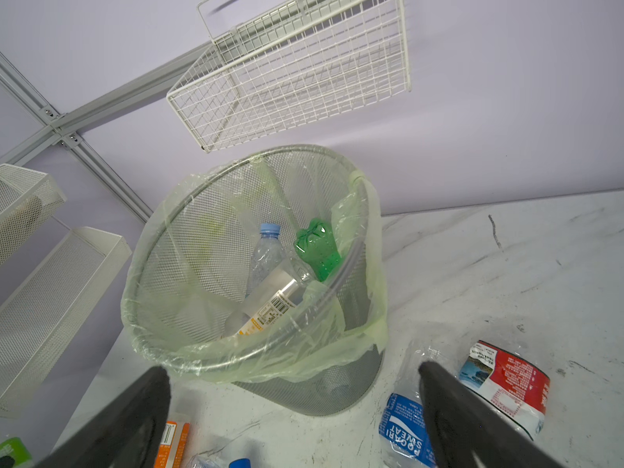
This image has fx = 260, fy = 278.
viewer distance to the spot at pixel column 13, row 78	19.3 in
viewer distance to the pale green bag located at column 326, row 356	7.8 in
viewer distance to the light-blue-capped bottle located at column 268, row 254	16.8 in
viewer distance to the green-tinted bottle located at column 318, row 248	14.7 in
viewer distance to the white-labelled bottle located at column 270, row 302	12.4 in
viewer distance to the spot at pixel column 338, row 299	7.6 in
